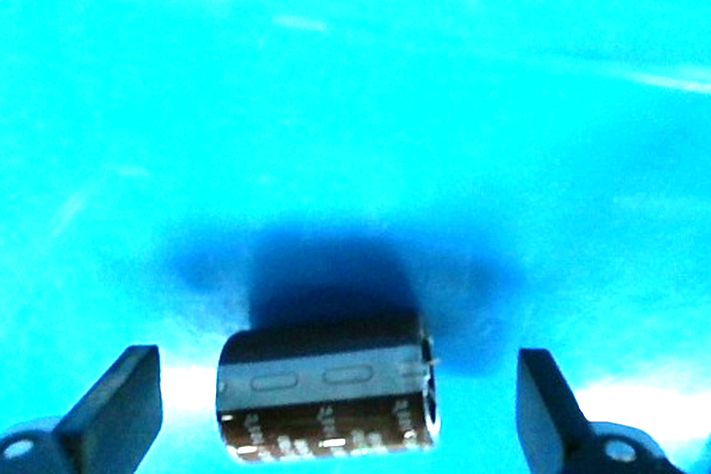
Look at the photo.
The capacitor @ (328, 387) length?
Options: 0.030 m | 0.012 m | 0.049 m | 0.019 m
0.049 m

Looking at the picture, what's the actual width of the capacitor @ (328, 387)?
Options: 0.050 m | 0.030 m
0.030 m

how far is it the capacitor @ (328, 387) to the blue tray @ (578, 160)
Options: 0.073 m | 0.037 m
0.073 m

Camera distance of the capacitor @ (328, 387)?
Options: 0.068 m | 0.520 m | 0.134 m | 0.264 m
0.134 m

